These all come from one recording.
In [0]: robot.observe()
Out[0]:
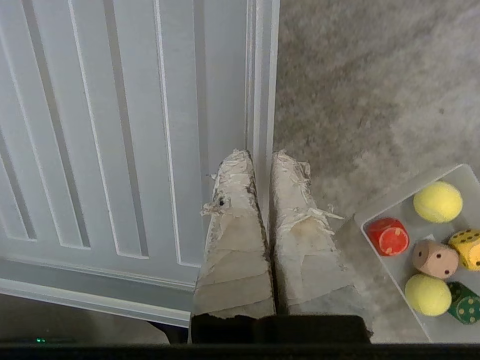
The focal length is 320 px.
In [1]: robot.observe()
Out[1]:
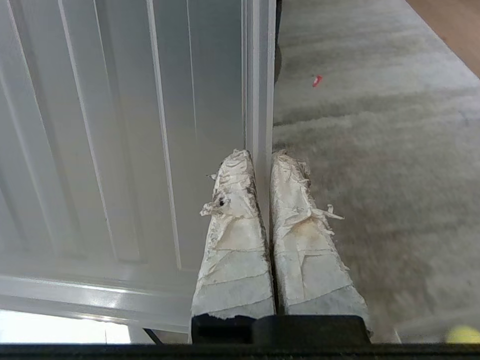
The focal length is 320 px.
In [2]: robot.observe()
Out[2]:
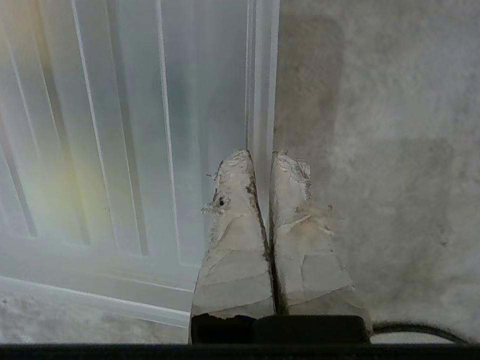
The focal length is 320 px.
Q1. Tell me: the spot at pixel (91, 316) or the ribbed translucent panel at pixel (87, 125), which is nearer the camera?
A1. the ribbed translucent panel at pixel (87, 125)

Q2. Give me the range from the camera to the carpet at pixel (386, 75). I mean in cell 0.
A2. 52.3 centimetres

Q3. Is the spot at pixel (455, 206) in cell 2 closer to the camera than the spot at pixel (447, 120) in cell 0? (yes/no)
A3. yes

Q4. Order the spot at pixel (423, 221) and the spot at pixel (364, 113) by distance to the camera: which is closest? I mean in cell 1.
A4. the spot at pixel (423, 221)

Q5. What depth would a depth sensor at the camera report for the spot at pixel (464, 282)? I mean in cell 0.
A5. 55.8 centimetres

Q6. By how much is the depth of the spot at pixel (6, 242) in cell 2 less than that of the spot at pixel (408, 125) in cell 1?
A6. 68.8 centimetres

